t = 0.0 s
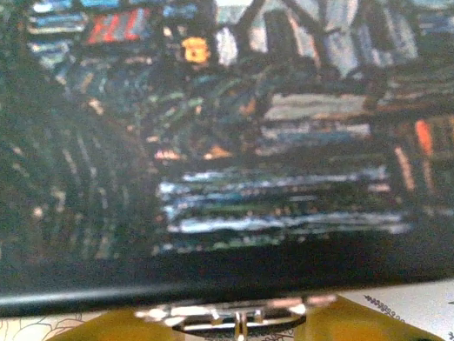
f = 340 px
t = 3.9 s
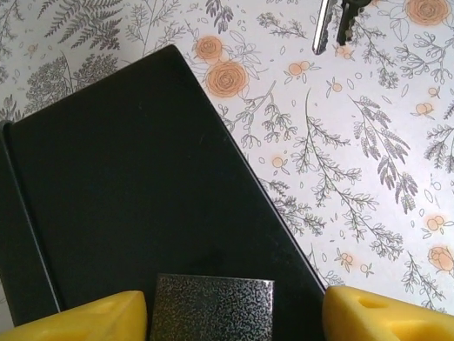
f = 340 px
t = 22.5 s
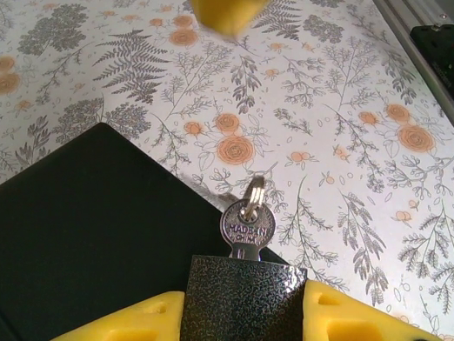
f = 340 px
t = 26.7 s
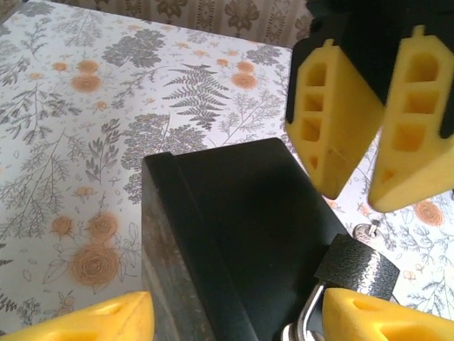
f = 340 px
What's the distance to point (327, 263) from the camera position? ~148 millimeters
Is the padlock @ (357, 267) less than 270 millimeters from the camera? yes
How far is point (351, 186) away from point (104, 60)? ~411 millimeters
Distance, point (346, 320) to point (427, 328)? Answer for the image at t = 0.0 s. ~58 millimeters
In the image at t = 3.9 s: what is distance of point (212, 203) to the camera ~105 millimeters
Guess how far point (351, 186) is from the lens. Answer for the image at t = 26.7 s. ~437 millimeters
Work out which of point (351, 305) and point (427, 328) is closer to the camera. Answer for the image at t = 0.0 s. point (351, 305)
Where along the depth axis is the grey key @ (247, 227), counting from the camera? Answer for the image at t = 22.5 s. ~98 millimeters
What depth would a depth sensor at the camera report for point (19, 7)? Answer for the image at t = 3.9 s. ~392 millimeters
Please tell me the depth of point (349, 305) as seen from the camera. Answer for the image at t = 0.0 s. ~77 millimeters
